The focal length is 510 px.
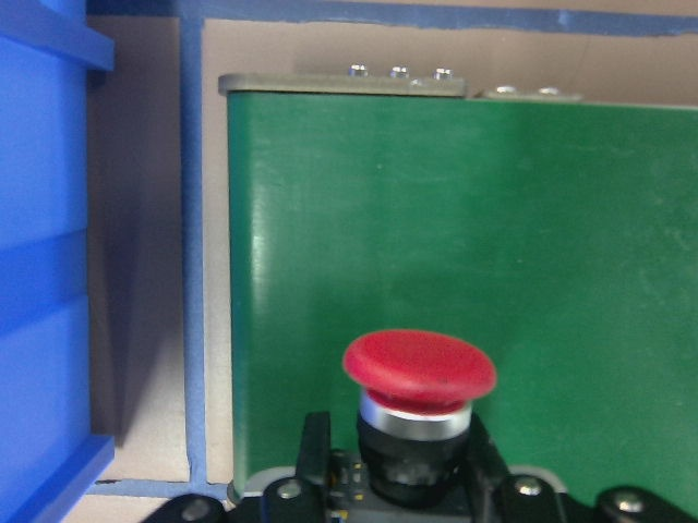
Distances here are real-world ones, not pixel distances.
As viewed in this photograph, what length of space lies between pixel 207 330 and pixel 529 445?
15.8 cm

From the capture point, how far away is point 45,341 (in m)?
0.21

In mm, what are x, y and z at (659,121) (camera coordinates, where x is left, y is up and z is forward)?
(-103, 48, 169)

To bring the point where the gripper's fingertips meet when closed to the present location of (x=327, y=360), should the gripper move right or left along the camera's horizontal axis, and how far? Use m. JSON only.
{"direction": "left", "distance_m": 0.021}

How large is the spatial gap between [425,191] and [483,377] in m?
0.07

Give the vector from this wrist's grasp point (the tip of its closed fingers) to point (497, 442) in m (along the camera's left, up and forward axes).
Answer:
(-0.042, -0.009, 0.027)

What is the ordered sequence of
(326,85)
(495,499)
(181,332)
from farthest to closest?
1. (181,332)
2. (326,85)
3. (495,499)

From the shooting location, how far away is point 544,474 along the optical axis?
0.581ft

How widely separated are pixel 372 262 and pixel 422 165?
0.04 meters

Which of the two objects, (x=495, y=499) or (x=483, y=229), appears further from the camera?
(x=483, y=229)

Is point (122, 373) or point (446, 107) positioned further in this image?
point (122, 373)

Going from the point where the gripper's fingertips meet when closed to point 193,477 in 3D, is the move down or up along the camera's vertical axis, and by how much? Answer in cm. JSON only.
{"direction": "down", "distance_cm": 5.7}

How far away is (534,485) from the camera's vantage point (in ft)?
0.36

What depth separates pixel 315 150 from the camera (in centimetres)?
16.9

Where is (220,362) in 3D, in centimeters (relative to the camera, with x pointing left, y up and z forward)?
(6.7, -5.0, 25.8)

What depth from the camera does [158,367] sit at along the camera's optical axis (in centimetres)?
25.9

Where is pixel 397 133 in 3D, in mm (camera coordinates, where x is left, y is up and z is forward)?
(-15, 43, 169)

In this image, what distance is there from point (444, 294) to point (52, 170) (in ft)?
0.55

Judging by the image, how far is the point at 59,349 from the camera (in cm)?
22.3

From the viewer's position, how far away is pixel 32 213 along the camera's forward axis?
7.76 inches

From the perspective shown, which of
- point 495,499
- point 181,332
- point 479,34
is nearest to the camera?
point 495,499

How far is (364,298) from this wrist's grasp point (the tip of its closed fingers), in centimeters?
5.0

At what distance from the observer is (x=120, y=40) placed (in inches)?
9.06

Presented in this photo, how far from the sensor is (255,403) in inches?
7.29

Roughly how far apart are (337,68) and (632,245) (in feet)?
0.47

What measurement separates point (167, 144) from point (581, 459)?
0.22 metres

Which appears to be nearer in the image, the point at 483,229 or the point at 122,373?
the point at 483,229
